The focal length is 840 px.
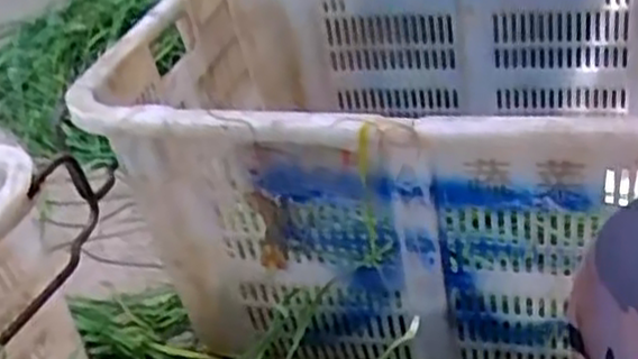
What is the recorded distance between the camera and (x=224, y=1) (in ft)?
3.479

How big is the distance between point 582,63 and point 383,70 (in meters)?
0.257

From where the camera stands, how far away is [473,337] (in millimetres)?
839

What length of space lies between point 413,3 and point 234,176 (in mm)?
395

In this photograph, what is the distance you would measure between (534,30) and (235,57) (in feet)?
1.254

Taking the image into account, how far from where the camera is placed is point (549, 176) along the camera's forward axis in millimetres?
699

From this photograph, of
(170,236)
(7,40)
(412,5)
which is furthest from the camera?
(7,40)

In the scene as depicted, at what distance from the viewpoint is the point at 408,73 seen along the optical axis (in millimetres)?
1110

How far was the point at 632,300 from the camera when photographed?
42.4 centimetres

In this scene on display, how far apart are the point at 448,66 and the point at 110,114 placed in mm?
481

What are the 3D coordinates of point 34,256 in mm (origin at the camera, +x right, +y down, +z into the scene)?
(-247, 69, 779)

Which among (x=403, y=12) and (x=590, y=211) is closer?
(x=590, y=211)

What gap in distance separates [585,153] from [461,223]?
0.141m

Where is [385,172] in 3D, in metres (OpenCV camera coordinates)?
(0.059, -0.006, 0.734)

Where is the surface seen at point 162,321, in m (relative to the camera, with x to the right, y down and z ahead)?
(-0.186, 0.173, 1.040)

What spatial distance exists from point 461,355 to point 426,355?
0.037 metres

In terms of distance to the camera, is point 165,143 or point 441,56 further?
point 441,56

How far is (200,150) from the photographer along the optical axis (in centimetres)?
77.1

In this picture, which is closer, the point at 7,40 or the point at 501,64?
the point at 501,64

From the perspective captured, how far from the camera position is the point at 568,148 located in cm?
66.3

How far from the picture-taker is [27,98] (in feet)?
4.986

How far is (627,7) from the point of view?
3.279ft

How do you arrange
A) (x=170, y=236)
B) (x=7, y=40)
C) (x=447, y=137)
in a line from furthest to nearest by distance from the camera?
(x=7, y=40) > (x=170, y=236) > (x=447, y=137)
